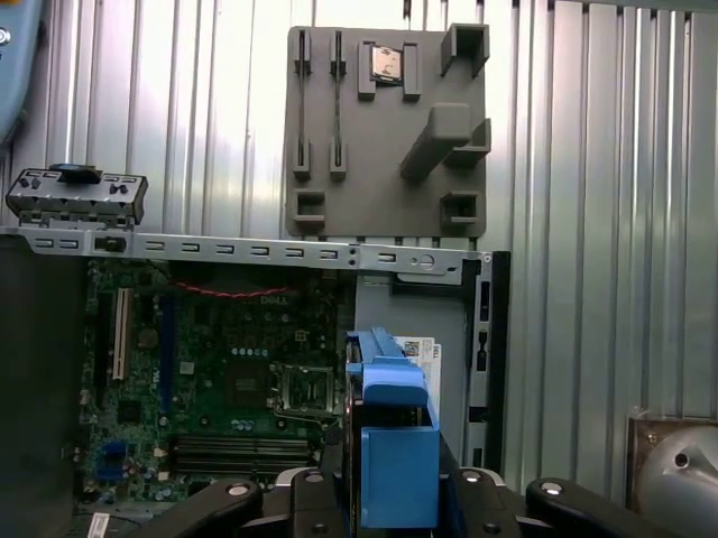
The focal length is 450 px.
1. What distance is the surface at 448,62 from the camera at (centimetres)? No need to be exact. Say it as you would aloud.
forty-four centimetres
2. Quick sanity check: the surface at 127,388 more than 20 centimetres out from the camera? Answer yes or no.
yes
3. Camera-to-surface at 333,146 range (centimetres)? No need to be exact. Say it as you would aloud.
forty-four centimetres
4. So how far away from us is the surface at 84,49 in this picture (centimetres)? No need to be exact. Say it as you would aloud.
forty-five centimetres
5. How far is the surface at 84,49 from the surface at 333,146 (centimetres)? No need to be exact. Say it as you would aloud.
twenty-eight centimetres
